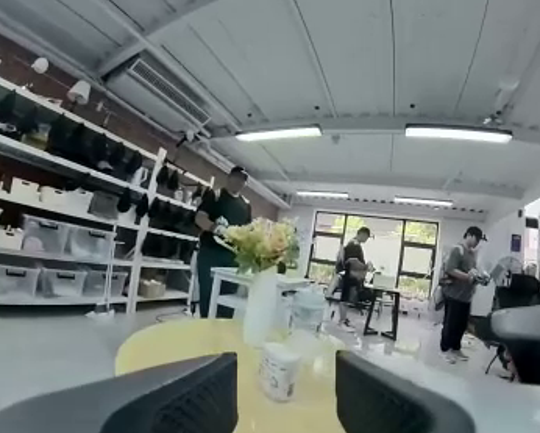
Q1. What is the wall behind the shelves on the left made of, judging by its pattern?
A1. Brick

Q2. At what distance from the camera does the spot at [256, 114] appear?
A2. About 3.43 m.

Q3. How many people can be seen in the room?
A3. Three people can be seen in the room.

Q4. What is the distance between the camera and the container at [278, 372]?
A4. Looks like 0.30 m.

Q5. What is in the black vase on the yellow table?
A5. The vase is actually white, and it holds a bouquet of flowers.

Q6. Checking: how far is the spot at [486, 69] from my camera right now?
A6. The spot at [486, 69] sits about 1.52 m away.

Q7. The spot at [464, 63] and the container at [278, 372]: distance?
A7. Just about 2.78 m.

